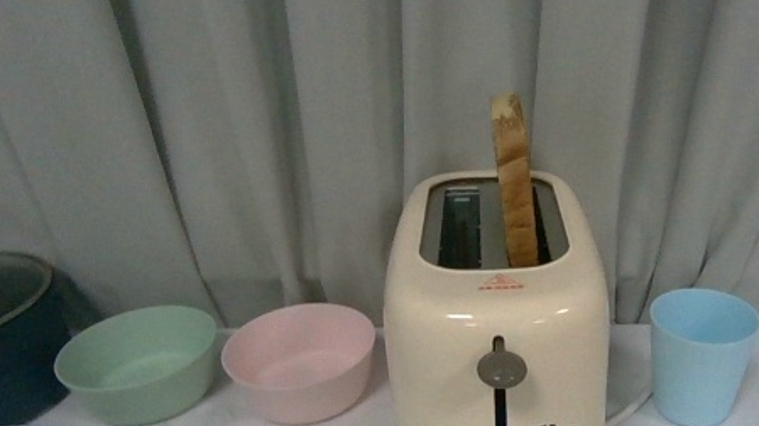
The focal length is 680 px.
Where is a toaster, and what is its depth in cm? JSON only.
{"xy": [497, 347], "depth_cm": 34.2}
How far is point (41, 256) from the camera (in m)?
0.58
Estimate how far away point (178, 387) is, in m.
0.51
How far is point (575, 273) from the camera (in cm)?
37.5
